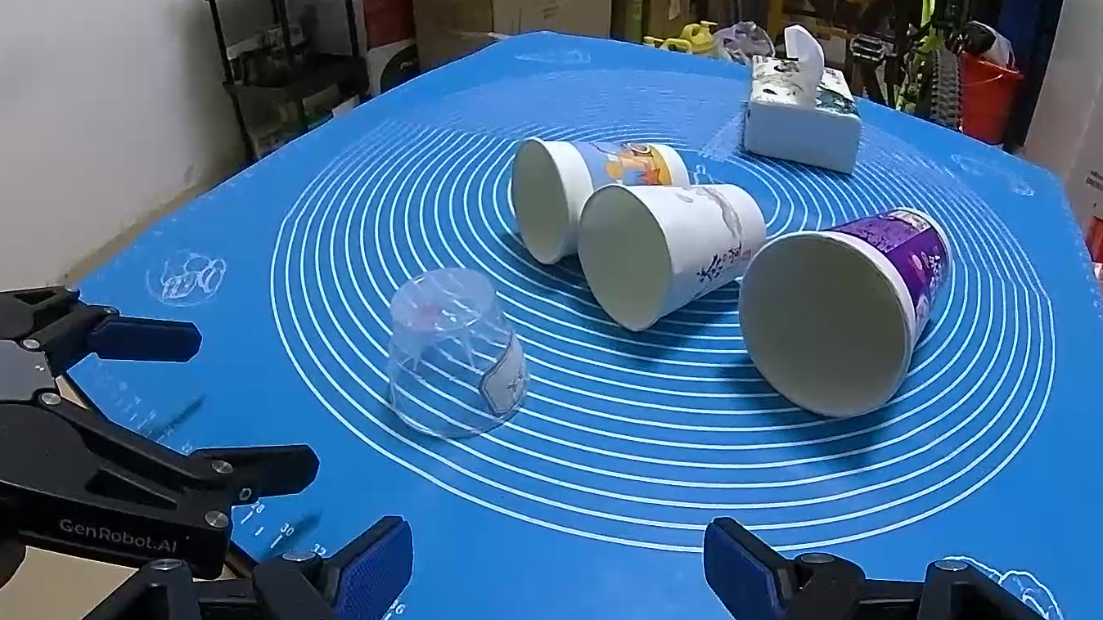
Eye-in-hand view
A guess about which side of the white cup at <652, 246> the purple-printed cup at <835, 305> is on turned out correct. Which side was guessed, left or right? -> right
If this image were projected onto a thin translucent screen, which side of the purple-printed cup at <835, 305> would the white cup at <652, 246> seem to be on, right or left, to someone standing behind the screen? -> right
